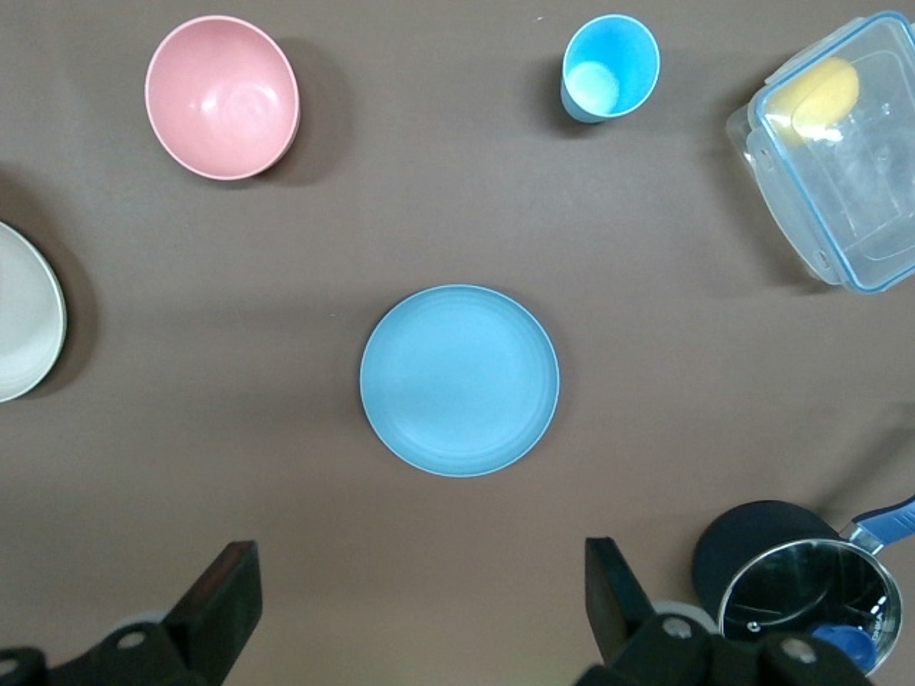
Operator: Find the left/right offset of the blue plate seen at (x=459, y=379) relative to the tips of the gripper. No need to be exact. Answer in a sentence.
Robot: It comes to 13 mm to the right.
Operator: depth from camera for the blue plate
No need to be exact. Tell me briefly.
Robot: 569 mm.
